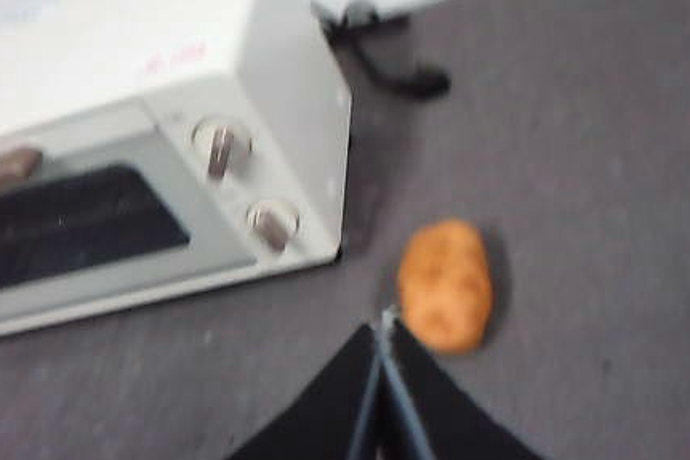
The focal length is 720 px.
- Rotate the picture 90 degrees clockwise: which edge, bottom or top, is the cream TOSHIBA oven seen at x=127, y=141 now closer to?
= top
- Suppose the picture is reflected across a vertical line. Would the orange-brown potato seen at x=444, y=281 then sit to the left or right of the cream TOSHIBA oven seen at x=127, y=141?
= left
